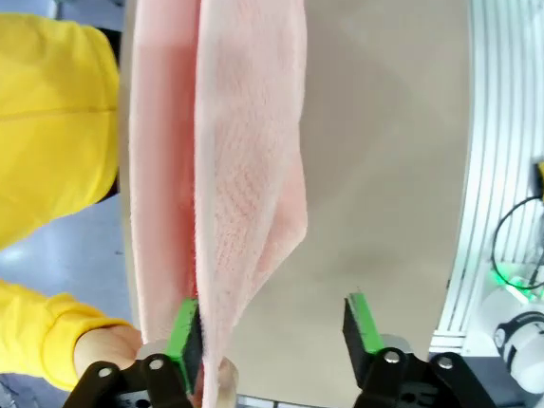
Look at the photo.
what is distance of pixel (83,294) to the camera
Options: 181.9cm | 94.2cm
181.9cm
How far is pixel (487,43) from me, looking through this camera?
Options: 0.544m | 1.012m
0.544m
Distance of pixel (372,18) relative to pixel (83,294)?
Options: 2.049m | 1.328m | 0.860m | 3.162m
2.049m
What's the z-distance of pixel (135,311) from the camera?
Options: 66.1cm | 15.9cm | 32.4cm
66.1cm
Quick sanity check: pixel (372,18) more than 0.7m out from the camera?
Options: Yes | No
No
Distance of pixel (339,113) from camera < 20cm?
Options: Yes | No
No
